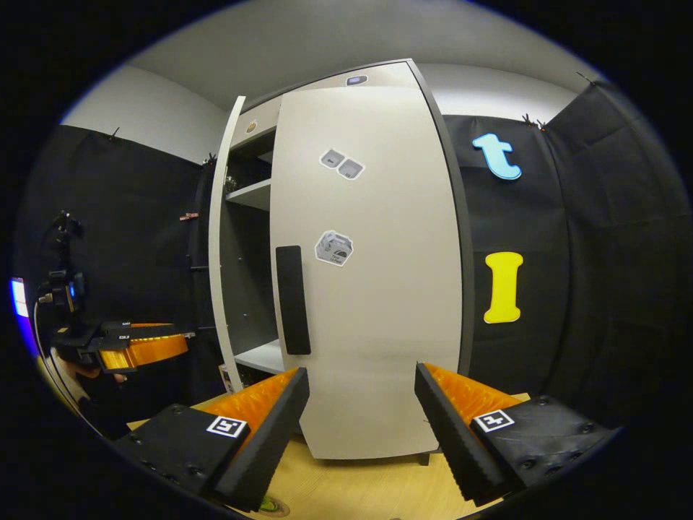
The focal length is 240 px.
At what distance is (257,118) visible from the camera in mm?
466

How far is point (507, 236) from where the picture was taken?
2.372ft

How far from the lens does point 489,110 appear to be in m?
0.809

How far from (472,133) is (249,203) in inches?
39.25

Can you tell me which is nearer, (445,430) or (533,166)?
(445,430)

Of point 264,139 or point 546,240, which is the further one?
point 546,240

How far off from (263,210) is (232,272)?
0.237 metres

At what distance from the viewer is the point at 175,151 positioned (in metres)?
1.055

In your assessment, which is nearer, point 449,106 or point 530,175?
point 530,175

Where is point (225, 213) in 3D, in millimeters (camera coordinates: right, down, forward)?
(-292, -128, 496)

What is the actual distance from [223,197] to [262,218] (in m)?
0.155

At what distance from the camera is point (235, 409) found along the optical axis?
0.267 ft

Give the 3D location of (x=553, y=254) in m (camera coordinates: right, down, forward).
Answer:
(0.793, -0.031, 0.628)

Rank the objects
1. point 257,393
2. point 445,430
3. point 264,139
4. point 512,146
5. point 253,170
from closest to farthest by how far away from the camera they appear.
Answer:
point 445,430
point 257,393
point 264,139
point 253,170
point 512,146

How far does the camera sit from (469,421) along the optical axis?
6.5cm

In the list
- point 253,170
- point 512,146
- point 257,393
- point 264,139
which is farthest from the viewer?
point 512,146

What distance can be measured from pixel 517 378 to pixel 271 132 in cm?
126.9

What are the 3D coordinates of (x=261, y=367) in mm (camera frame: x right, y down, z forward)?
(-182, 257, 419)

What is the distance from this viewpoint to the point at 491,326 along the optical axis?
2.398ft

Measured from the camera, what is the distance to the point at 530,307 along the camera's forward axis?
664mm

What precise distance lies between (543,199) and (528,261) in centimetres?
30.2

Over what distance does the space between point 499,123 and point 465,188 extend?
51.6cm

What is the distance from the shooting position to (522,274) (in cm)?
69.0
